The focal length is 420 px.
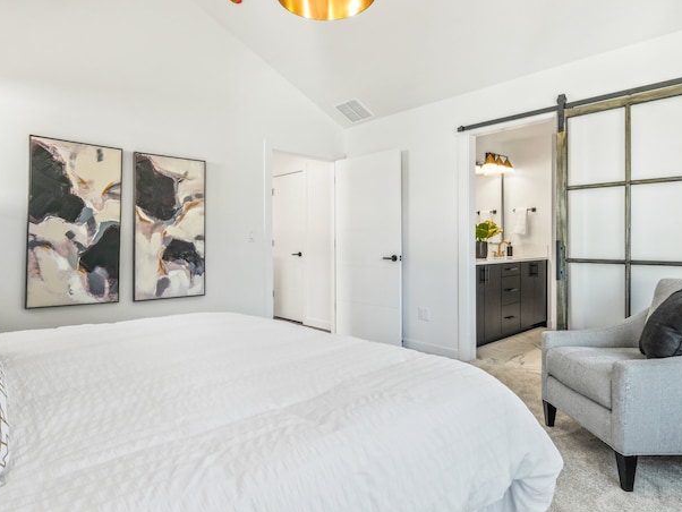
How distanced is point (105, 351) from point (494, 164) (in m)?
4.67

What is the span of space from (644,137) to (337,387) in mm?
2738

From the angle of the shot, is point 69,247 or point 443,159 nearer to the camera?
point 69,247

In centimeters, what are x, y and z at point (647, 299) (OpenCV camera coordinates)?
(195, 28, 268)

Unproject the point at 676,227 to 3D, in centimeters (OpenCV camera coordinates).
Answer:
(206, -18, 258)

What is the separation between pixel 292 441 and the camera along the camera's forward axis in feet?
2.67

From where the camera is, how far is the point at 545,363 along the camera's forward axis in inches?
91.5

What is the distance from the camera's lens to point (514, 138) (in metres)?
5.34

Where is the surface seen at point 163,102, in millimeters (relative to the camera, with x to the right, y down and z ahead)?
(-1363, -1180, 3160)

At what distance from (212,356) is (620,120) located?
2942mm

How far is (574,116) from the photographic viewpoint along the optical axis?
297 centimetres

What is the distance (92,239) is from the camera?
2770mm

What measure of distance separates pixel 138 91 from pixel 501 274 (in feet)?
12.0

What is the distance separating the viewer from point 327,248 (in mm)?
4990

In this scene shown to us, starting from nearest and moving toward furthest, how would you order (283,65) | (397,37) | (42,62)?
(42,62) → (397,37) → (283,65)

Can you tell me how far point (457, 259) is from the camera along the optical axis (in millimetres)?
3635

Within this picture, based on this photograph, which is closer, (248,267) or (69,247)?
(69,247)

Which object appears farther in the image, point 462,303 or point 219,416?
point 462,303

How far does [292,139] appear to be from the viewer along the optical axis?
4016 millimetres

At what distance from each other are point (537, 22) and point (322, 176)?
2.79 meters

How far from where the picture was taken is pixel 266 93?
12.5 feet

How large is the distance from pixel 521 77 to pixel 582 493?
2844 millimetres

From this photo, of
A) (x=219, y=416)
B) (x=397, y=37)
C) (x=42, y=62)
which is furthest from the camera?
(x=397, y=37)
